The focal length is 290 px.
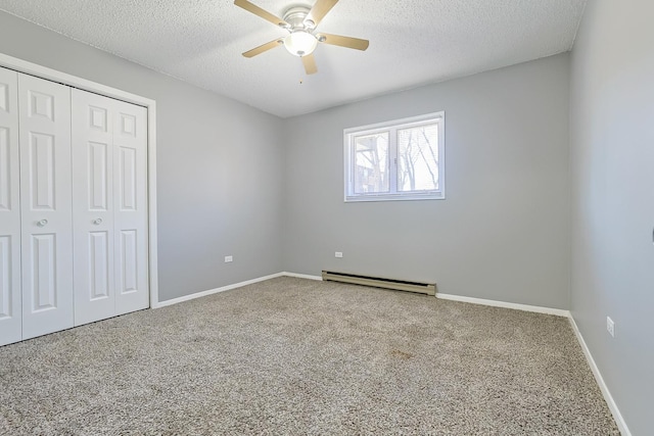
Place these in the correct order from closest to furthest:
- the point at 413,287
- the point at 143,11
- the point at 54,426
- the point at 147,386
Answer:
the point at 54,426 < the point at 147,386 < the point at 143,11 < the point at 413,287

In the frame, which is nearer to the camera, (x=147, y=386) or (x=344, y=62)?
(x=147, y=386)

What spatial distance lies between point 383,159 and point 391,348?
8.76 ft

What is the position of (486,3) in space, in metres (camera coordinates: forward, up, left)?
(2.24, 1.64, -1.22)

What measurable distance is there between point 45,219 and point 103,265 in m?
0.64

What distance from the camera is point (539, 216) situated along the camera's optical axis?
10.0 ft

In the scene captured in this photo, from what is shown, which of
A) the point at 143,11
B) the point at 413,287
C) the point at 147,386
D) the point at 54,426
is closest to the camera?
the point at 54,426

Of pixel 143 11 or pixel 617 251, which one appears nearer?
pixel 617 251

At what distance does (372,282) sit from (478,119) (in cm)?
242

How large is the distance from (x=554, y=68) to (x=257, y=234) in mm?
4133

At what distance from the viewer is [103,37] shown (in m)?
2.65

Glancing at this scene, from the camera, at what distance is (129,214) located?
10.2 feet

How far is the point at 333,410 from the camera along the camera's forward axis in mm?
1517

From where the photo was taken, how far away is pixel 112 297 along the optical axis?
2.97 metres

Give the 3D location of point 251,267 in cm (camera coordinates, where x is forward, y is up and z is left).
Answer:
(447, -75, 114)

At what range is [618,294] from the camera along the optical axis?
4.86ft

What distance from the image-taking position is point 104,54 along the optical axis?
2.89 metres

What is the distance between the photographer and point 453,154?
352 centimetres

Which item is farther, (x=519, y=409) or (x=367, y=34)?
(x=367, y=34)

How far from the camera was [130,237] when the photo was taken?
3.12 m

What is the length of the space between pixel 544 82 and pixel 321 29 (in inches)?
91.7

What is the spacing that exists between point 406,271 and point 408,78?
7.87 feet

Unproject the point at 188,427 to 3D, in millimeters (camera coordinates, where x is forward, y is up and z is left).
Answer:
(1401, -1000, 661)
